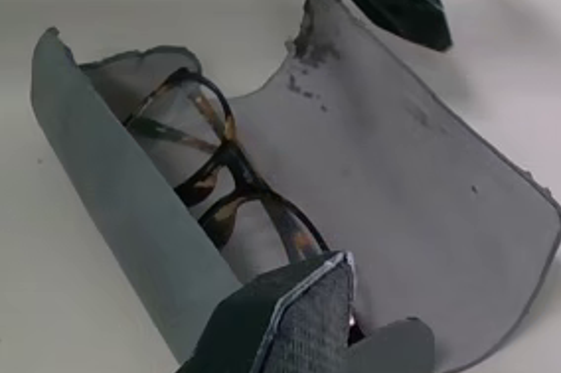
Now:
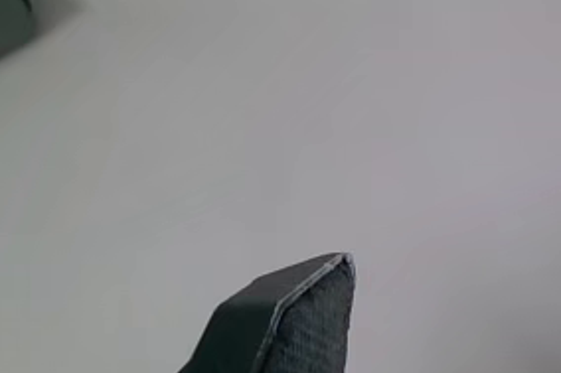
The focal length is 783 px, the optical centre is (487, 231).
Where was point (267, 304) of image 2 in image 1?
on the gripper
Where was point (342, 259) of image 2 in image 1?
on the gripper
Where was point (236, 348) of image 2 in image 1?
on the gripper
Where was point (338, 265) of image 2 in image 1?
on the gripper
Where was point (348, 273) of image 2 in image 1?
on the gripper
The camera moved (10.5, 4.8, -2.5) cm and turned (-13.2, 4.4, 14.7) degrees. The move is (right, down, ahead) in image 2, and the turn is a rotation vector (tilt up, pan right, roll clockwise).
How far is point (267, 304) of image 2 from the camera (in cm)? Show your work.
Match in image 1: it moves with the camera, so can't triangulate
Depth by eye ≈ 7.5 cm
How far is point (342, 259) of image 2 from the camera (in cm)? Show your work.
Match in image 1: it moves with the camera, so can't triangulate
Depth by eye ≈ 9.7 cm
